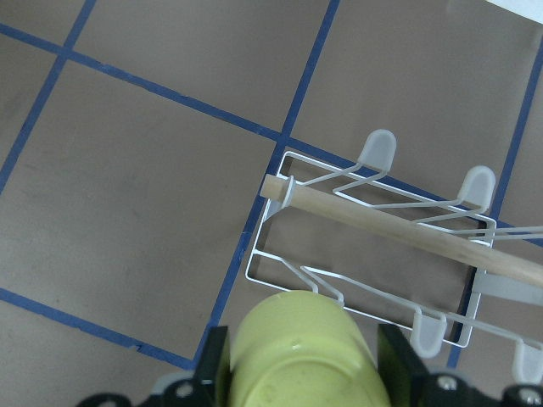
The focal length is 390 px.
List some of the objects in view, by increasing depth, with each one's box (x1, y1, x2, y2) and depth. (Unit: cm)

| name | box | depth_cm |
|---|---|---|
| wooden dowel rod | [260, 175, 543, 287] | 22.2 |
| white wire rack | [245, 130, 543, 383] | 23.8 |

